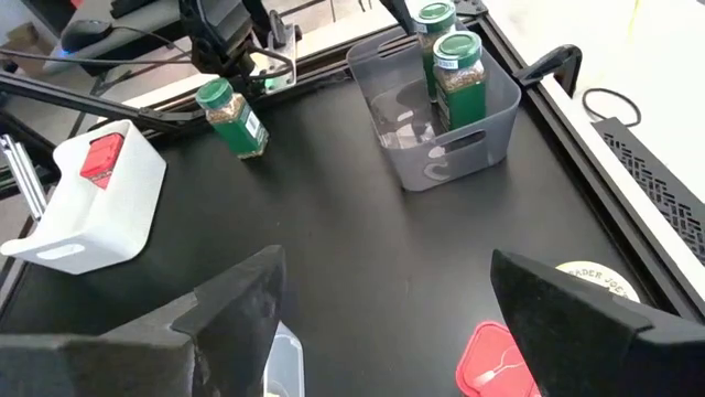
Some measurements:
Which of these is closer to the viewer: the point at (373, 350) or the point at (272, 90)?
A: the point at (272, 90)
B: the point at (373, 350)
B
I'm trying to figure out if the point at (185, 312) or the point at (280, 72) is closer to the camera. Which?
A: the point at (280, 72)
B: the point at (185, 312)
B
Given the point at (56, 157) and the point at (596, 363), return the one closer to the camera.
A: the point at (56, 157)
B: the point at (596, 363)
B
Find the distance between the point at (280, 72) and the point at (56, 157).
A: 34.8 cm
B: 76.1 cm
A
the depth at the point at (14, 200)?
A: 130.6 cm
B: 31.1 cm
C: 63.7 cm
C
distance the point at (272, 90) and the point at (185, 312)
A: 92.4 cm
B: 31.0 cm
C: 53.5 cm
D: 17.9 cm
C
